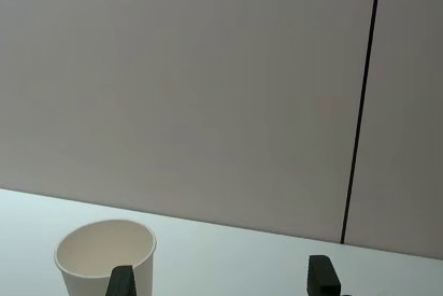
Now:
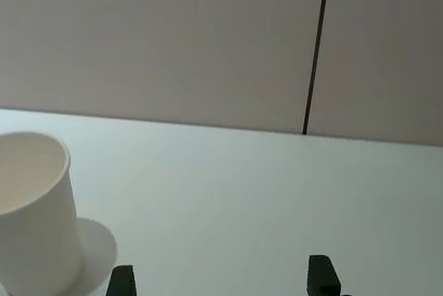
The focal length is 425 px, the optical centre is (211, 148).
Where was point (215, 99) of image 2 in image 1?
[266, 208]
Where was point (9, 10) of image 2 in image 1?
[110, 128]
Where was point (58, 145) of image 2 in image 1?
[148, 233]
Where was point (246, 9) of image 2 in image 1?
[295, 138]
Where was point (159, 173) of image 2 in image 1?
[216, 267]
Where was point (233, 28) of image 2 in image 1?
[284, 152]
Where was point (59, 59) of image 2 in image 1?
[142, 167]
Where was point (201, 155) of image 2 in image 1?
[252, 255]
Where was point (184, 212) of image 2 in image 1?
out of view
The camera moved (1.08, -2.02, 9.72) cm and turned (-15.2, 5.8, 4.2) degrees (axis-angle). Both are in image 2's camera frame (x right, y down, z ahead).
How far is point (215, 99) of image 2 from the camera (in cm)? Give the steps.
In image 1: (266, 208)
Lens distortion: small
With the camera's turn undone = (266, 208) rotated by (15.2, -5.8, -4.2) degrees = (222, 92)
Parallax in x = 222 − 215 = 7 px, too small to triangulate
Estimated depth ≈ 47.1 cm
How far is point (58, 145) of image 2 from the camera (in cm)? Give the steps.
In image 1: (148, 233)
Lens distortion: small
With the camera's turn undone = (148, 233) rotated by (15.2, -5.8, -4.2) degrees = (107, 126)
Parallax in x = 107 − 58 = 49 px
Pixels from centre = 107 − 211 = -104 px
Depth = (focal length × move right − pixels from centre × move ahead) ÷ parallax = (425 × 1.08 − (-104) × 9.72) ÷ 49 = (459 − (-1010.88)) ÷ 49 = 1469.88 ÷ 49 = 30.0 cm
